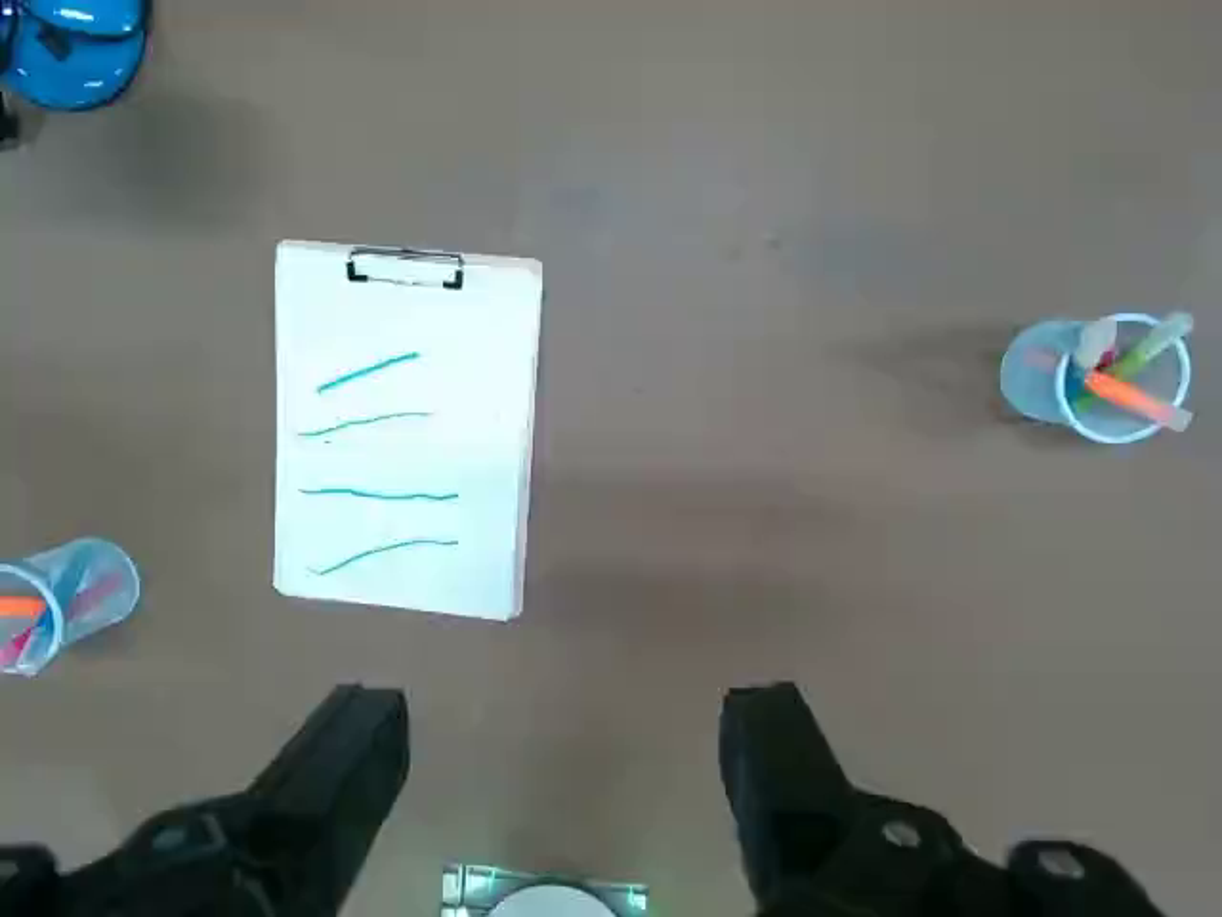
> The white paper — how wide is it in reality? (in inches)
8.6 inches.
